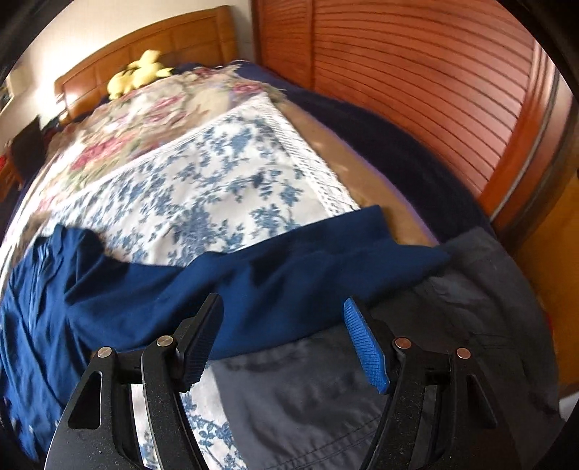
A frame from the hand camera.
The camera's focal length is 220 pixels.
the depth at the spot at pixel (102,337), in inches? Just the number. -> 7.0
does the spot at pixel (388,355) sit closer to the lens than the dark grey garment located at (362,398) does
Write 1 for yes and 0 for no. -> 1
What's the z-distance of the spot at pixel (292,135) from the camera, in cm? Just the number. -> 34.9
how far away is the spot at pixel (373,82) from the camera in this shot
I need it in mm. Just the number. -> 393
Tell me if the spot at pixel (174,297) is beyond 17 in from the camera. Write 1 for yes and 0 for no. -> 0
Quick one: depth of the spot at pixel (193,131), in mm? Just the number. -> 457
